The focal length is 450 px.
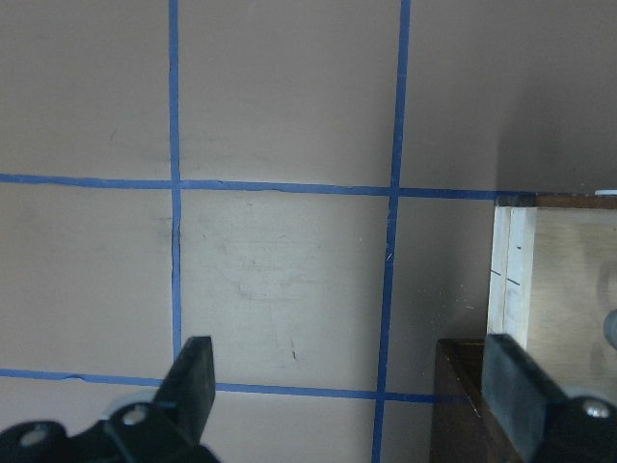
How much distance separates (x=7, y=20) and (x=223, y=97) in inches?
9.64

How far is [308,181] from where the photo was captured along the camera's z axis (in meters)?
0.487

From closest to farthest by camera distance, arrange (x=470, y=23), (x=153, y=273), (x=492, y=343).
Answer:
(x=492, y=343), (x=470, y=23), (x=153, y=273)

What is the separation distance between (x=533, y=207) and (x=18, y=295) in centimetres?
54.8

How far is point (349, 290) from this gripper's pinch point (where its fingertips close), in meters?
0.347

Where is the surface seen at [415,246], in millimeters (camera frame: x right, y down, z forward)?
(108, 18, 493)

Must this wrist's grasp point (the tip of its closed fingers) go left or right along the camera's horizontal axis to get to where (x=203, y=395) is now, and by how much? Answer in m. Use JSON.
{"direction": "left", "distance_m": 0.044}

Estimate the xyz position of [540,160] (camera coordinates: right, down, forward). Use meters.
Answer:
(0.235, -0.073, 0.472)

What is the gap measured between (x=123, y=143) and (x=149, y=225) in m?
0.093

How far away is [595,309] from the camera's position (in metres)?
0.370

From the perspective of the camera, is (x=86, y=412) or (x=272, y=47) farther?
(x=86, y=412)

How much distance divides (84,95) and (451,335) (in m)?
0.481

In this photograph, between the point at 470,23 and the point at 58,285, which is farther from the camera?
the point at 58,285

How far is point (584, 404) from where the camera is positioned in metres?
0.100

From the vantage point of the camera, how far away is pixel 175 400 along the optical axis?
0.357 ft

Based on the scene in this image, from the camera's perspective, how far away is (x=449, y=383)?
44.6cm

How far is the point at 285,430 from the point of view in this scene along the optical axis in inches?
20.99

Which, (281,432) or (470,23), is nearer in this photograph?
(470,23)

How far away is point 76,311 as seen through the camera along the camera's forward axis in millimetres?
523

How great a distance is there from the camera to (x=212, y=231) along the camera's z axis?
19.72 inches

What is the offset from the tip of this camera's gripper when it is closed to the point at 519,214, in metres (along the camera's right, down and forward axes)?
(0.138, -0.050, 0.172)

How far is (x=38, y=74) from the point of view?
1.587 ft

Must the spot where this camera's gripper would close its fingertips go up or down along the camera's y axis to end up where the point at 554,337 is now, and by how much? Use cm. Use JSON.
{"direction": "down", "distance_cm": 5.1}

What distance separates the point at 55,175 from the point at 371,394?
43.5cm

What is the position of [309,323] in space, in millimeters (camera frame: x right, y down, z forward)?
(-7, 106, 512)

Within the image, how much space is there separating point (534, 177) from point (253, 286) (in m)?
0.326

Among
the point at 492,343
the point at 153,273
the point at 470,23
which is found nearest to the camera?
the point at 492,343
